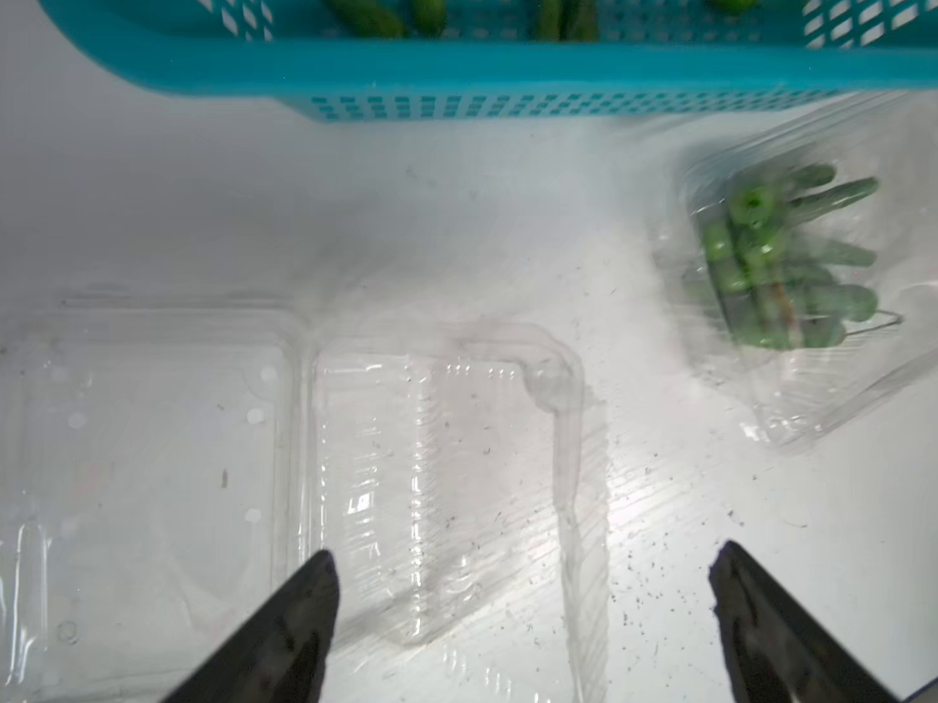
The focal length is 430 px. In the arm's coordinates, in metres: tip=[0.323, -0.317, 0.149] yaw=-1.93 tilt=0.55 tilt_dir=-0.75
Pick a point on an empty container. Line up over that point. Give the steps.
Empty container: pixel (436, 481)
Spot straight below the gripper: (461, 439)
Error right in the image: about -0.012 m
Error up in the image: about -0.019 m
Image right, in the arm's axes = (cos(yaw), sin(yaw)) = (cos(-1.93), sin(-1.93)) = (-0.352, -0.936)
Image up, in the arm's axes = (-sin(yaw), cos(yaw)) = (0.936, -0.352)
Move = error right * image right + error up * image up = -0.012 * (-0.352, -0.936) + (-0.019) * (0.936, -0.352) = (-0.014, 0.018) m
New position = tip + move = (0.323, -0.317) + (-0.014, 0.018) = (0.309, -0.299) m
Distance to move = sqrt((-0.014)^2 + 0.018^2) = 0.023 m
Already lined up (within 0.02 m)? 0.023 >= 0.02, so no
